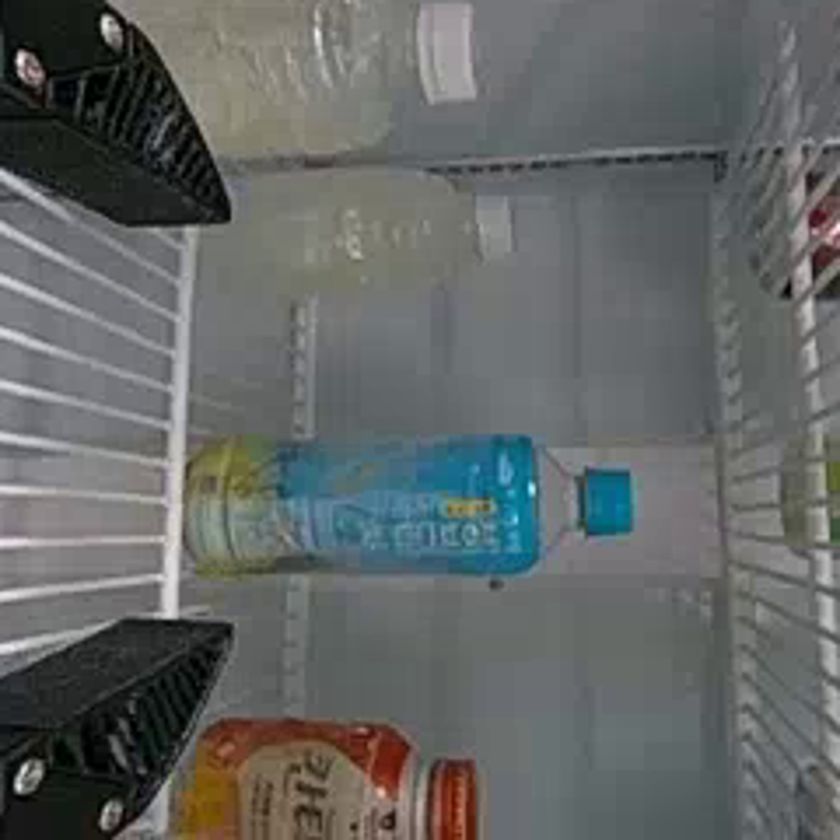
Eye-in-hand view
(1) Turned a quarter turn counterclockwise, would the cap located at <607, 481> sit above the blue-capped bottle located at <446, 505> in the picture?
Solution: yes
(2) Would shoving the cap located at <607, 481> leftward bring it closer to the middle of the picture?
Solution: yes
